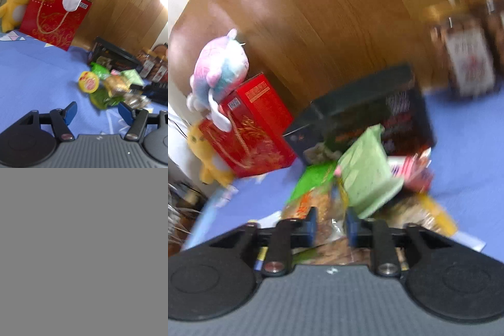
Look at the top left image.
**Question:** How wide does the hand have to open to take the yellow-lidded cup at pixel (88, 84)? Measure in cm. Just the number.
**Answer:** 4.7

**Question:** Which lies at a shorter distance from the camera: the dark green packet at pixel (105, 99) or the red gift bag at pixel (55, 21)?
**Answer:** dark green packet

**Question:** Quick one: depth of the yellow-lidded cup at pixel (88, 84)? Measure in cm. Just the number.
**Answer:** 23.9

